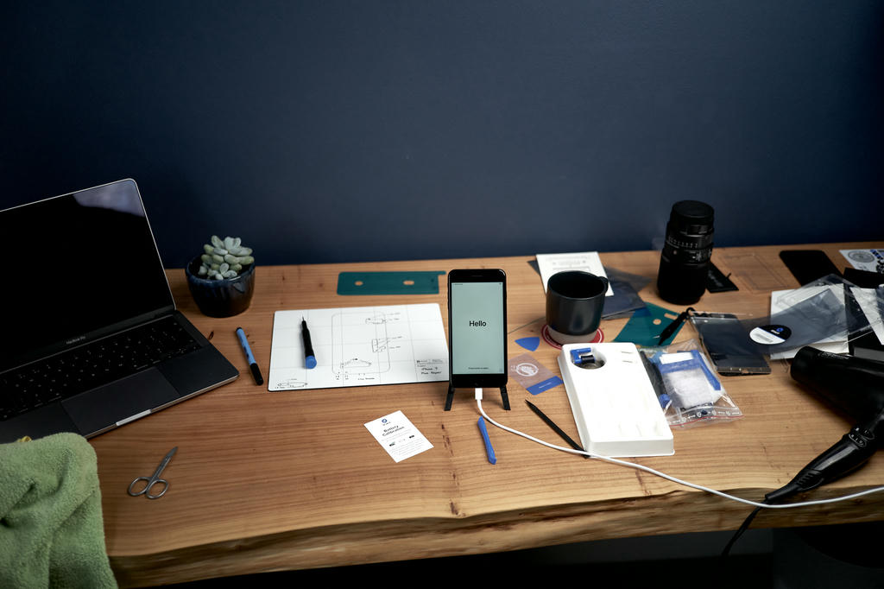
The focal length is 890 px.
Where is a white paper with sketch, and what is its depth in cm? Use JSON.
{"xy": [359, 347], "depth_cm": 113.4}
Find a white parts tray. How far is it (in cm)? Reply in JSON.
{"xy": [615, 402], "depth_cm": 102.0}
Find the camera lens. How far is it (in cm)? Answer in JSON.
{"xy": [686, 253], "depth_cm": 116.9}
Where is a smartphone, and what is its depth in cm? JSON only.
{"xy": [477, 328], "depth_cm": 101.6}
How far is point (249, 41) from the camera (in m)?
1.158
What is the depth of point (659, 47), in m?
1.211
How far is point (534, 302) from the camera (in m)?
1.224
